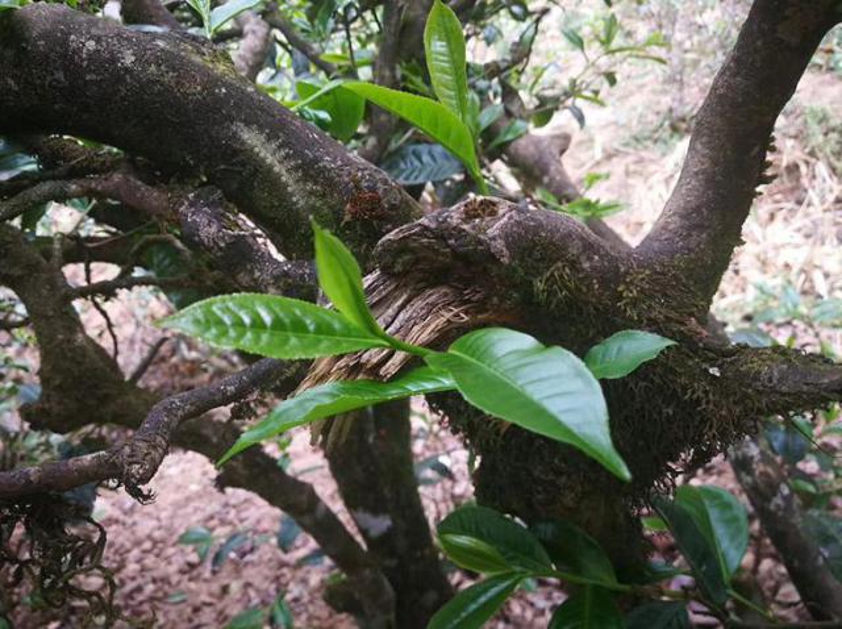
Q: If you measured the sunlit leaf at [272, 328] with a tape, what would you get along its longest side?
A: 8.3 centimetres
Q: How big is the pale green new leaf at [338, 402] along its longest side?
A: 9.3 centimetres
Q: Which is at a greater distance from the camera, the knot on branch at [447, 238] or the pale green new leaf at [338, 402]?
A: the knot on branch
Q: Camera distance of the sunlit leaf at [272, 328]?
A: 35.1 centimetres
